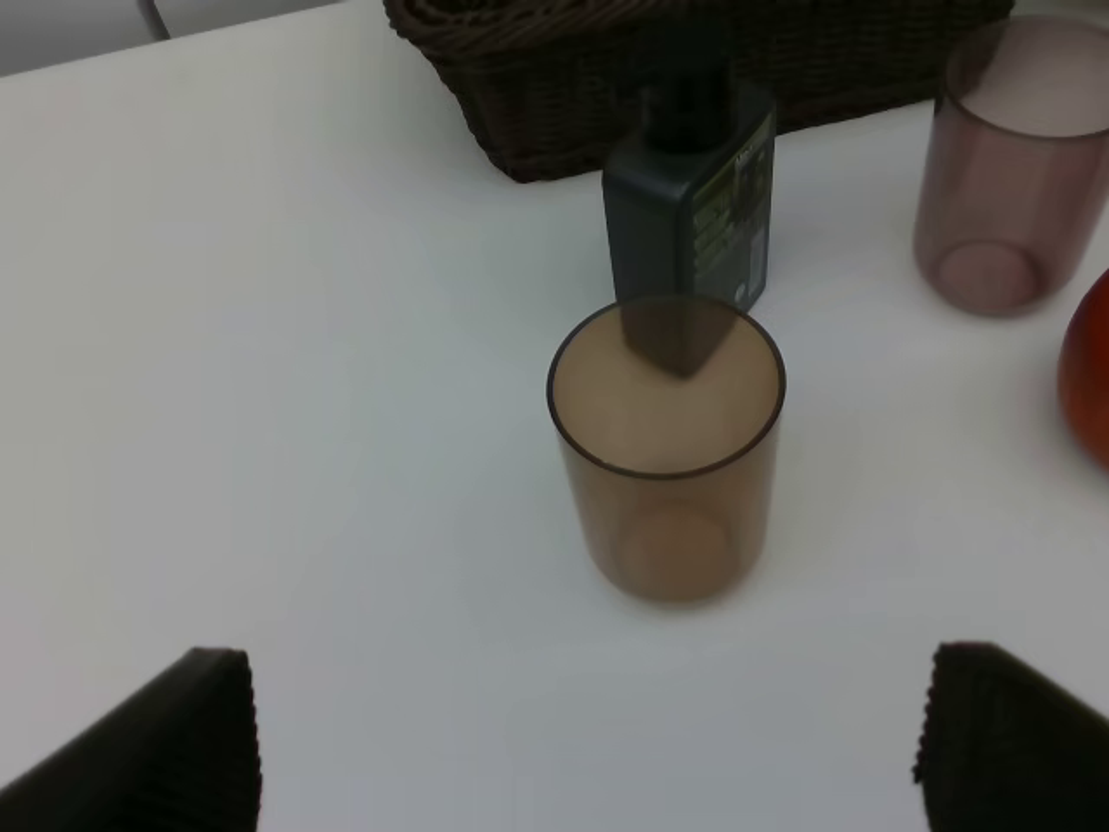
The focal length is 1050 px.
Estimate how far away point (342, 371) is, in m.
0.467
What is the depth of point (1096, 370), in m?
0.362
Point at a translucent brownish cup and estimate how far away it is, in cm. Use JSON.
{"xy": [664, 385], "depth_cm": 36.7}
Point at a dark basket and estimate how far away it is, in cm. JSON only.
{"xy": [529, 68], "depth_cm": 46.0}
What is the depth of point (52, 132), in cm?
59.9
